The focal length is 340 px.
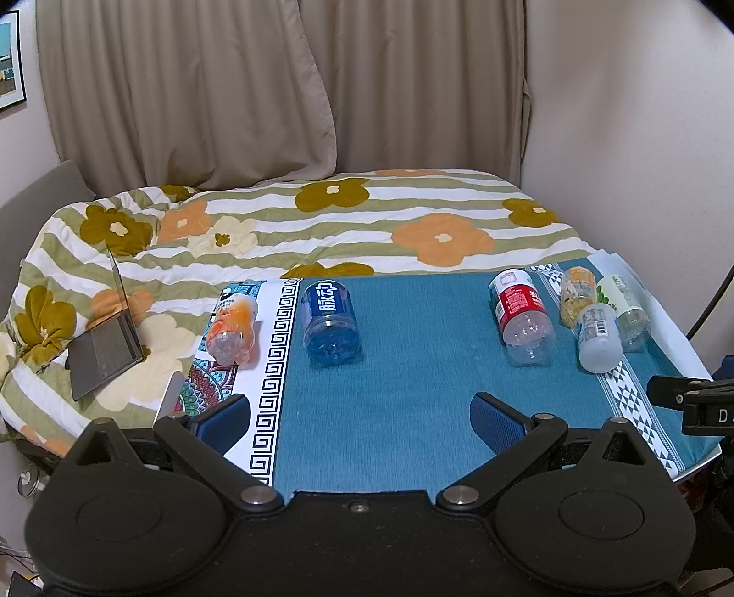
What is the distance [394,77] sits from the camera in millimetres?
1173

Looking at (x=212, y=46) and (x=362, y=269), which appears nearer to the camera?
(x=362, y=269)

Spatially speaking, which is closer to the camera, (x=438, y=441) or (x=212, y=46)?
(x=438, y=441)

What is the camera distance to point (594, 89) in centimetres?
75.6

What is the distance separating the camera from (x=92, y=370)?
61.3cm

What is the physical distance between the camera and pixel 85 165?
110.5 cm

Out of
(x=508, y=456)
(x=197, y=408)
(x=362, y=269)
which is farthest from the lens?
(x=362, y=269)

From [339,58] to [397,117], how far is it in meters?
0.371

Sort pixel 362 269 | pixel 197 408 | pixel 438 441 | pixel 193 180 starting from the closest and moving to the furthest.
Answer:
1. pixel 438 441
2. pixel 197 408
3. pixel 362 269
4. pixel 193 180

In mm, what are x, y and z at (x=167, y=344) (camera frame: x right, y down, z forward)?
(-439, 59, 691)

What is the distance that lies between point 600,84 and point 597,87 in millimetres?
23

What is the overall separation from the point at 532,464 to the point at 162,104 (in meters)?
1.656

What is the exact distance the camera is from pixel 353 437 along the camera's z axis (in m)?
0.331

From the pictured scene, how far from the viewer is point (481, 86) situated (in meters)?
1.201

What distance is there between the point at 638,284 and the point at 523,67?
4.075 feet

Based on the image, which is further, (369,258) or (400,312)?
(369,258)

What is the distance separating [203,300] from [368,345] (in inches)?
22.18

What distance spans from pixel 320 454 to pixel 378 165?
140.4 centimetres

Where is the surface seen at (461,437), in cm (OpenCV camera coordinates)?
(10.2, 12.0, 32.1)

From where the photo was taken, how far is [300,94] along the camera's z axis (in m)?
1.085

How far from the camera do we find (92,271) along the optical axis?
0.828 metres

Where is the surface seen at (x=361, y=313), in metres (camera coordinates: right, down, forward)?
(0.001, -0.006, 0.464)

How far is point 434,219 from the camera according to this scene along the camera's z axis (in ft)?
3.316
